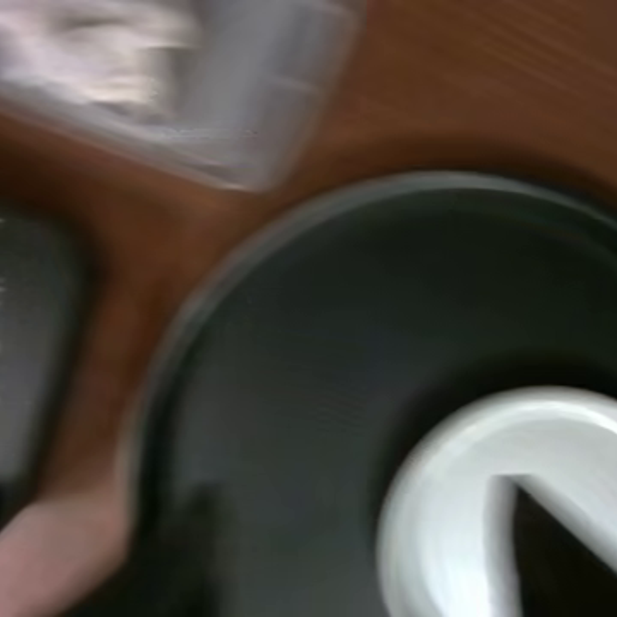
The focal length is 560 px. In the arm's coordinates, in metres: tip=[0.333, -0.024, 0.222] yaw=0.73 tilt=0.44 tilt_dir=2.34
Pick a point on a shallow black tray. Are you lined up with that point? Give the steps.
Shallow black tray: at (448, 288)
Where the gripper would land: (373, 361)
Gap right in the image ≈ 0.042 m
Gap up in the image ≈ 0.043 m
Image right, in the arm's axes = (cos(yaw), sin(yaw)) = (cos(0.73), sin(0.73)) = (0.745, 0.667)
Image up, in the arm's axes = (-sin(yaw), cos(yaw)) = (-0.667, 0.745)
Move = gap right · image right + gap up · image up = 0.042 · (0.745, 0.667) + 0.043 · (-0.667, 0.745) = (0.003, 0.060) m
Target = tip + move = (0.333, -0.024) + (0.003, 0.060) = (0.336, 0.036) m
Length of the move = √(0.003² + 0.060²) = 0.060 m
Lined up (within 0.02 m)? 0.060 ≥ 0.02, so no
